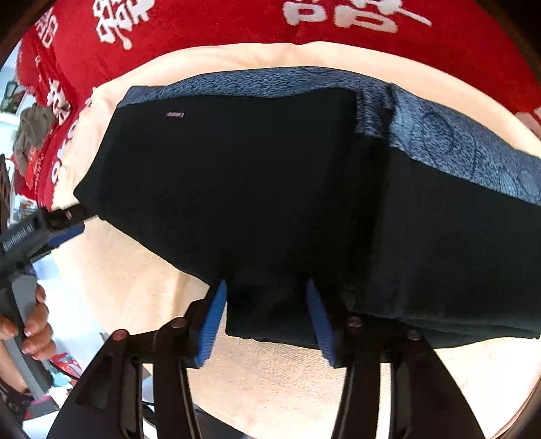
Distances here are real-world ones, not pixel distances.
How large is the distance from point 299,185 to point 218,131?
0.267 ft

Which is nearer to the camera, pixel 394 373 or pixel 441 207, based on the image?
pixel 394 373

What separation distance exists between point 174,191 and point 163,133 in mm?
72

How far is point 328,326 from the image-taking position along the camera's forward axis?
74 mm

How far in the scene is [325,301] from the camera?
0.09 metres

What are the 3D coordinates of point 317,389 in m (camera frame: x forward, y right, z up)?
(0.154, 0.050, -0.156)

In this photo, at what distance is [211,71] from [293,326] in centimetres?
30.9

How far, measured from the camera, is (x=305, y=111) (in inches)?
5.18

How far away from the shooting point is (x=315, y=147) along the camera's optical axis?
0.420ft

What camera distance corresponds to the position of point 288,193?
133 mm

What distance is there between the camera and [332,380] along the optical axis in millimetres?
152

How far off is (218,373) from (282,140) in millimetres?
236

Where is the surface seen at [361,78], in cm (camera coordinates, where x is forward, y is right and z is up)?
(12.1, 7.6, 12.2)

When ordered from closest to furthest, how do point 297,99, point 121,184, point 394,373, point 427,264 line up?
point 394,373, point 427,264, point 297,99, point 121,184

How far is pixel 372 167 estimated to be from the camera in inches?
4.65

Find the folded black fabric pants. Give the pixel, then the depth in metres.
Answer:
[237, 189], 0.144 metres

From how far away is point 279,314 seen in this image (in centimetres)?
13.2

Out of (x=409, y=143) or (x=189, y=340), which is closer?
(x=189, y=340)
